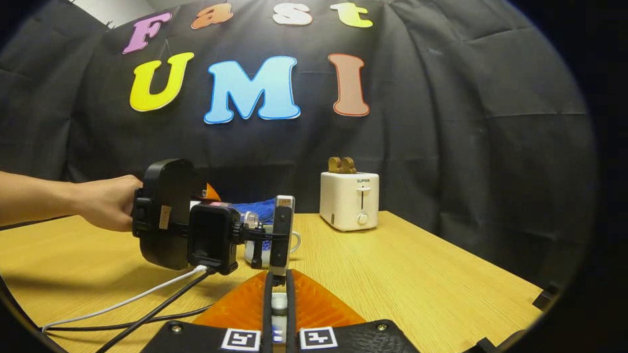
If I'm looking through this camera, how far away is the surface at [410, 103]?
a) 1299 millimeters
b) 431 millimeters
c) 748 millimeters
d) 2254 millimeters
c)
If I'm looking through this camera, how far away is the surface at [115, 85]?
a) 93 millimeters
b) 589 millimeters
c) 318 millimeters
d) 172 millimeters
b)
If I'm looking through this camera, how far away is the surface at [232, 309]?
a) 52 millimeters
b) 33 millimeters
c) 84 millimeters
c)
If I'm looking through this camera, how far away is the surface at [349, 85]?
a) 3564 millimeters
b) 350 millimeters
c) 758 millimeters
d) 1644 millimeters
c)
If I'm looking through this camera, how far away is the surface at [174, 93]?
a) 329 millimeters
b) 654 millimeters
b)
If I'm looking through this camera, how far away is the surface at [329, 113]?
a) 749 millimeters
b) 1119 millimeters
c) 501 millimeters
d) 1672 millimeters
a)
